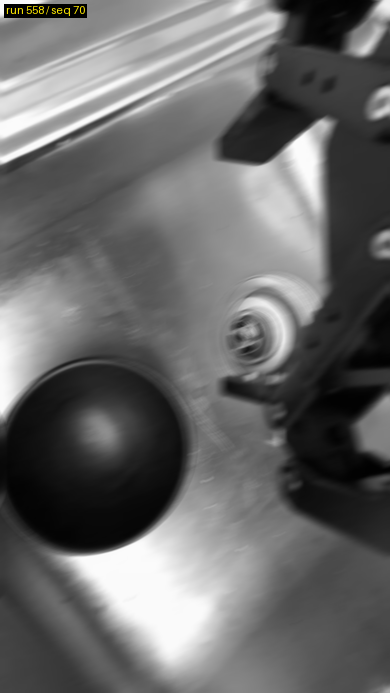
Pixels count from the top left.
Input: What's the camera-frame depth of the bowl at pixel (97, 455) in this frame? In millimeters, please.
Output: Around 286mm.
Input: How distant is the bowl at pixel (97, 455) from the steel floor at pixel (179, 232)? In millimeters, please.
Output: roughly 179mm
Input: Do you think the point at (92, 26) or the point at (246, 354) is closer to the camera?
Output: That's the point at (92, 26).
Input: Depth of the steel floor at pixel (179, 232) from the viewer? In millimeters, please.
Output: About 314mm from the camera.
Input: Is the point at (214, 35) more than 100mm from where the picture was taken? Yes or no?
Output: yes
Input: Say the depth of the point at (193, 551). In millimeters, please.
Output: Estimated at 322mm.
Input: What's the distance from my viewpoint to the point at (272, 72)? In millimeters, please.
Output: About 115mm from the camera.
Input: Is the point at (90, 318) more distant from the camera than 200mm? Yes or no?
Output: yes
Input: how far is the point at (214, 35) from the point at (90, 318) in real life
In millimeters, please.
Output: Straight line: 189mm.
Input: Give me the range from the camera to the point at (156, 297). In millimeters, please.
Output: It's 311mm away.
